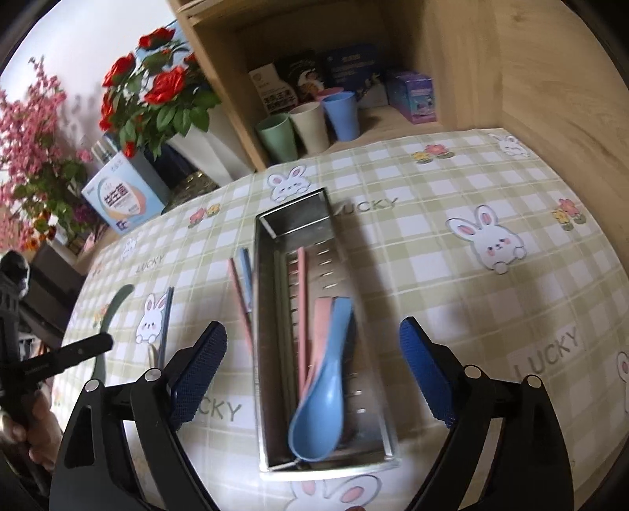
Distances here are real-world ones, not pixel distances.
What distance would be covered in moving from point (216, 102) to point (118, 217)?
22.94 inches

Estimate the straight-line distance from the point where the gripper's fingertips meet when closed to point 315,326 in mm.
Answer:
81

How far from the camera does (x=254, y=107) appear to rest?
0.46m

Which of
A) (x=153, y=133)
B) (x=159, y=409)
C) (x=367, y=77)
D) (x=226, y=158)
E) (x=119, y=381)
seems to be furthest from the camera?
(x=367, y=77)

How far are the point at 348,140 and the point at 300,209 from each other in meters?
0.29

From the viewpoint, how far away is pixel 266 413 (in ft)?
0.52

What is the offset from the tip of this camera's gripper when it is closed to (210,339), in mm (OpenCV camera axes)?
(-45, -3, -34)

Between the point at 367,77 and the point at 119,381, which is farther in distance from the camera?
the point at 367,77

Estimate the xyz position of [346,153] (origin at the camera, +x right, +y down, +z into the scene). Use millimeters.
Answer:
(67, -199, 415)

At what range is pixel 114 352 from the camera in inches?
11.75

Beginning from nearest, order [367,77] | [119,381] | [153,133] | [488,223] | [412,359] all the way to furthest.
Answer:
[412,359]
[488,223]
[119,381]
[153,133]
[367,77]

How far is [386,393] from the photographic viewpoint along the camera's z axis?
0.550ft

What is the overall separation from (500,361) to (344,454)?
0.492 ft

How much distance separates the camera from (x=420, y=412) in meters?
0.15

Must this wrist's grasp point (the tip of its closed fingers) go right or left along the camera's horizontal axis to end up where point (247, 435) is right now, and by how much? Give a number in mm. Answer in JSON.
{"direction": "left", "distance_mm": 59}

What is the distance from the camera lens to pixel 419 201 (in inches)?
11.22

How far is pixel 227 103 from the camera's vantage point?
1.116 feet

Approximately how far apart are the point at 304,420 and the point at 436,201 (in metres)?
0.28

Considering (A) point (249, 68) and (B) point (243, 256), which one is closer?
(B) point (243, 256)

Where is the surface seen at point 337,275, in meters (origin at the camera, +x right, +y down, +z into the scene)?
(0.028, 0.015, 0.254)

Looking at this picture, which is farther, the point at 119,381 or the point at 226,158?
the point at 226,158

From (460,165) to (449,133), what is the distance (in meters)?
0.13

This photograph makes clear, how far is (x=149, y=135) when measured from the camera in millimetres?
354

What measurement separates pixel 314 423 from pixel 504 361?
166mm

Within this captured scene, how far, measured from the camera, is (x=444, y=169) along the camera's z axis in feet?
1.02

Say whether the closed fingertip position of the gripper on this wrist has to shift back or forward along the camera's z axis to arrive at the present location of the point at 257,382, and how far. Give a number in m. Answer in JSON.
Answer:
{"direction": "forward", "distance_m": 0.040}

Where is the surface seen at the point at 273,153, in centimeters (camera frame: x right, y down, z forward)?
(-7.7, -22.3, 46.7)
